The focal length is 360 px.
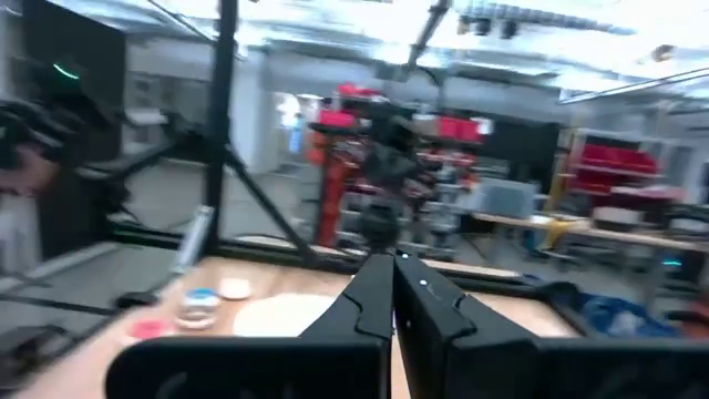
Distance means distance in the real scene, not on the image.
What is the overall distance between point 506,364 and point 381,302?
0.106 ft

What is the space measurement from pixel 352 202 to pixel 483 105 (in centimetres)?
281.6

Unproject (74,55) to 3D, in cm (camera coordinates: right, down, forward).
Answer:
(-182.0, -93.9, 229.6)

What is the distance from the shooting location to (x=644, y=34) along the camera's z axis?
12.245ft

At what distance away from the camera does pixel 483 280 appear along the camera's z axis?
2.590ft

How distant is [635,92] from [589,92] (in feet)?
1.700

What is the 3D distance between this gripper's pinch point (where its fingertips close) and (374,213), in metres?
0.646

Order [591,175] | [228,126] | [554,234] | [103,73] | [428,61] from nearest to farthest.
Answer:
[228,126] → [554,234] → [103,73] → [591,175] → [428,61]

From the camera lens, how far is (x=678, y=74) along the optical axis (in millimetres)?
4092

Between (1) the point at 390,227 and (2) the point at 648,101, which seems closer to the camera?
(1) the point at 390,227

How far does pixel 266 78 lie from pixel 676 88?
4.895m

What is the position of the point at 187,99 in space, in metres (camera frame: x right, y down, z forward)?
(-1.920, -1.162, 4.061)

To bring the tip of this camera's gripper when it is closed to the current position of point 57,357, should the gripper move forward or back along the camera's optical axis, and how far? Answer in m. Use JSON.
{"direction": "forward", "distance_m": 0.287}

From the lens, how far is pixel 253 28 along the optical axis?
162.20 inches

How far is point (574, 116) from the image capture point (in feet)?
14.508

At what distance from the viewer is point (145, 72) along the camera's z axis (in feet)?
13.022

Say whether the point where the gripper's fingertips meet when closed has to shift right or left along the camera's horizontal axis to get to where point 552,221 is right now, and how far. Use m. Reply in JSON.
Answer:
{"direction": "right", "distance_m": 1.204}

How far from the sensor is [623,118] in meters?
4.404

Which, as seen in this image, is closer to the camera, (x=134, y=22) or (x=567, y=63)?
(x=134, y=22)

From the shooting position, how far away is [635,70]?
13.930ft

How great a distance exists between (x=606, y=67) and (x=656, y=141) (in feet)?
3.525

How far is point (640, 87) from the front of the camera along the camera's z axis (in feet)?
14.028

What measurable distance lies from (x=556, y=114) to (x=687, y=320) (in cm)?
291.0

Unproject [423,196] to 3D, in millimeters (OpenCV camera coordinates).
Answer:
(114, -8, 611)

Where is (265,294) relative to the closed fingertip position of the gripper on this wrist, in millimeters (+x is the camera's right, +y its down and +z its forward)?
(-169, 143, 514)

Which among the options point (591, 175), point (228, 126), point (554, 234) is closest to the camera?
point (228, 126)
